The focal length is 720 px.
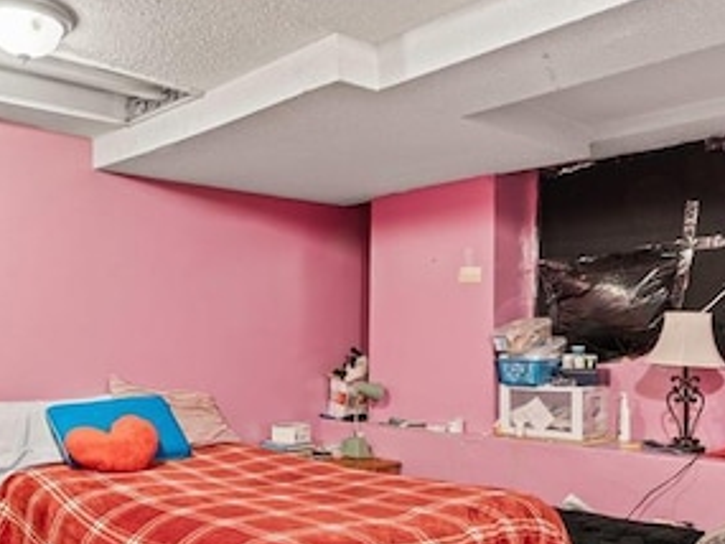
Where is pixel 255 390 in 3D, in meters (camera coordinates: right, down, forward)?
(-0.68, 0.75, 4.43)

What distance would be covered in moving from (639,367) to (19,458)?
3.10 metres

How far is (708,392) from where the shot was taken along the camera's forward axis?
3686mm

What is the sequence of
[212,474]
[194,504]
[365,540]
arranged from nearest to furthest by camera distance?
[365,540] → [194,504] → [212,474]

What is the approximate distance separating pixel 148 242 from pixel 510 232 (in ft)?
6.69

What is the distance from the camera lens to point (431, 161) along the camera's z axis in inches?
152

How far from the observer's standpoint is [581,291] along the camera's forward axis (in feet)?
13.4

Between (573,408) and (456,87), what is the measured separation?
181 centimetres

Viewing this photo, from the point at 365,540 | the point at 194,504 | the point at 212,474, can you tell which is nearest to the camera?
the point at 365,540

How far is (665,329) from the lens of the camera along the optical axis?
3.49 meters

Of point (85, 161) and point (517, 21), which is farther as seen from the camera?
point (85, 161)

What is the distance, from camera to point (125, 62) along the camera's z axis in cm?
282

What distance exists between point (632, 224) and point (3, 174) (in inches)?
125

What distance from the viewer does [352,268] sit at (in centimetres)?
517

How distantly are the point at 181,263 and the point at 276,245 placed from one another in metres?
0.73

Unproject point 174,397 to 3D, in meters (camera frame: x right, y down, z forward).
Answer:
(-1.06, 0.71, 3.87)

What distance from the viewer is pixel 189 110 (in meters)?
3.26

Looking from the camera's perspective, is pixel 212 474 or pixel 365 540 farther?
pixel 212 474

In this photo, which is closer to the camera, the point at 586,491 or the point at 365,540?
the point at 365,540

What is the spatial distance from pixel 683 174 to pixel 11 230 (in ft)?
11.0

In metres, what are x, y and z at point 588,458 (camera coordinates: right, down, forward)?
(1.08, 0.92, 3.56)

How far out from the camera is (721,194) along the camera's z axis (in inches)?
148

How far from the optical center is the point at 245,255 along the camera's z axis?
447 centimetres
